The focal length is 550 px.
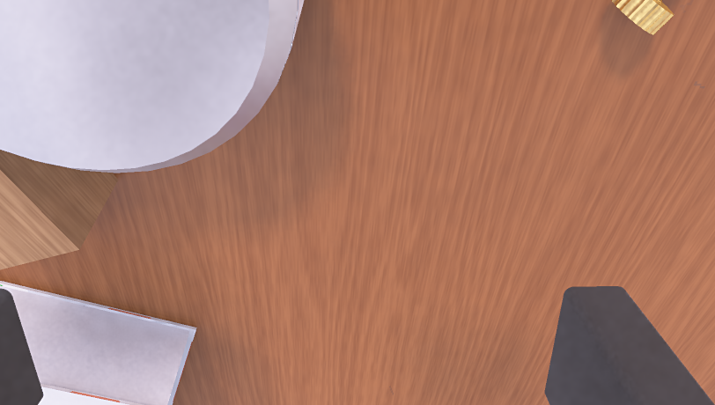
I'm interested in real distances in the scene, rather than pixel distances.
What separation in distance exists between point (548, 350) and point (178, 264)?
13.9 centimetres

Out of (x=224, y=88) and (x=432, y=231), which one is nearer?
(x=224, y=88)

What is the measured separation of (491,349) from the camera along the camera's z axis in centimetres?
21.2

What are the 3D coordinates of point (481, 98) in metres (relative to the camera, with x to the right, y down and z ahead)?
(0.031, -0.026, 0.138)

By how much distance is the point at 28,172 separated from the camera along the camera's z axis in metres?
0.13

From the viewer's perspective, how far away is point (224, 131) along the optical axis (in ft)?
0.35

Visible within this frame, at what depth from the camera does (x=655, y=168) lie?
0.15 metres

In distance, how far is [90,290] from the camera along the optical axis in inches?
7.72

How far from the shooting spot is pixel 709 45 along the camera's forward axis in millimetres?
127

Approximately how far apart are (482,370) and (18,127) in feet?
0.60

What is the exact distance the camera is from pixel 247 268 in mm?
185

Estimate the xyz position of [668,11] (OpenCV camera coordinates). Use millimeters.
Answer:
(63, -39, 112)

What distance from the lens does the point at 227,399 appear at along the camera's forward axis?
0.24 m

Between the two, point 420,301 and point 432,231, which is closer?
point 432,231

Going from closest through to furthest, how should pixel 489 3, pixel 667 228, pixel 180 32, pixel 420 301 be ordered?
pixel 180 32
pixel 489 3
pixel 667 228
pixel 420 301

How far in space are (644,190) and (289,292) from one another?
0.12 metres

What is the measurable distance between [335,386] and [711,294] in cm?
14.4
